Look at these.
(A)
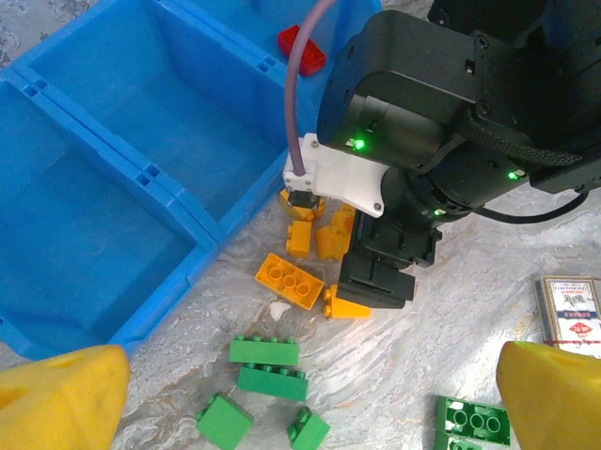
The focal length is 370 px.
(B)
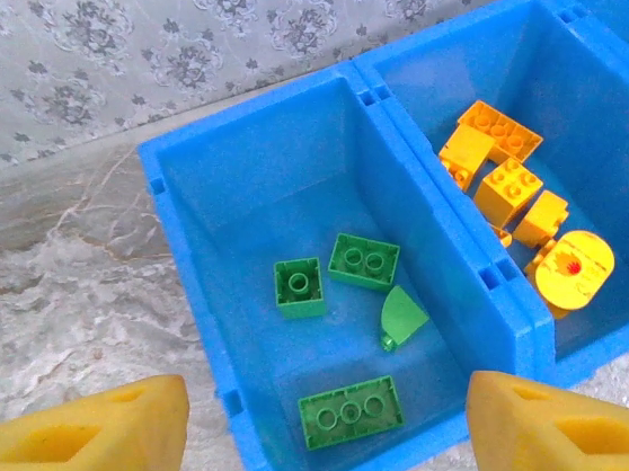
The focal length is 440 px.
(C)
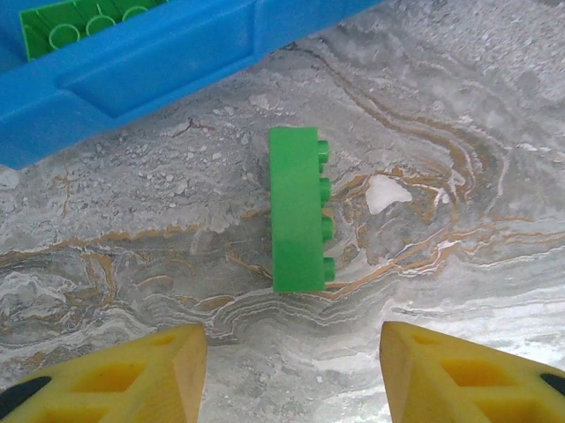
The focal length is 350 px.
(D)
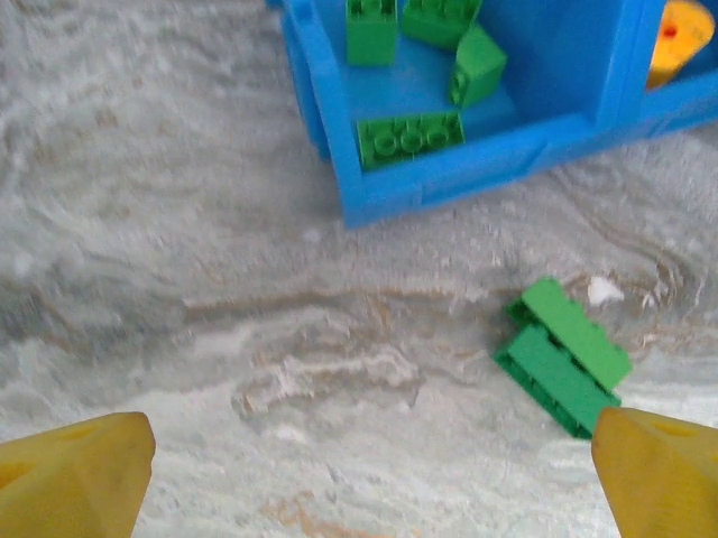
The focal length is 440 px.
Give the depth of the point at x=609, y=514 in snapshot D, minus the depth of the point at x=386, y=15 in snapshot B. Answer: -0.206 m
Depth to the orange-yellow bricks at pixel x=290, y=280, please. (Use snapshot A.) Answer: 0.376 m
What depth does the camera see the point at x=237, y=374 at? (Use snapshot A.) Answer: 0.360 m
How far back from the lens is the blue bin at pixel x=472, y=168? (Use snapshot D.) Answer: 0.230 m
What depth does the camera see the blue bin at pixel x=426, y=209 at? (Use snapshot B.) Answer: 0.256 m
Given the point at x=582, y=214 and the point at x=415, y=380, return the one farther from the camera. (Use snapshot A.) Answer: the point at x=582, y=214
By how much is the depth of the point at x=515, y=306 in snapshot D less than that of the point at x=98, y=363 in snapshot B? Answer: 0.089 m
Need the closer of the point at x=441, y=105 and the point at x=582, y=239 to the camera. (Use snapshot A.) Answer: the point at x=441, y=105
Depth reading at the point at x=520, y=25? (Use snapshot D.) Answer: 0.272 m
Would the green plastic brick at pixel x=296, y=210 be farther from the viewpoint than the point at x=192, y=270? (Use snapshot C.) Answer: no
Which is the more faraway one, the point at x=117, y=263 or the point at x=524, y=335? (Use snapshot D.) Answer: the point at x=117, y=263
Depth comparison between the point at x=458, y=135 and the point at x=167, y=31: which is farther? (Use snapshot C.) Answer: the point at x=458, y=135
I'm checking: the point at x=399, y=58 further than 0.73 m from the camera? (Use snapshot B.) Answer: no
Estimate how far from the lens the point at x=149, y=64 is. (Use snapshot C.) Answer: 0.123 m
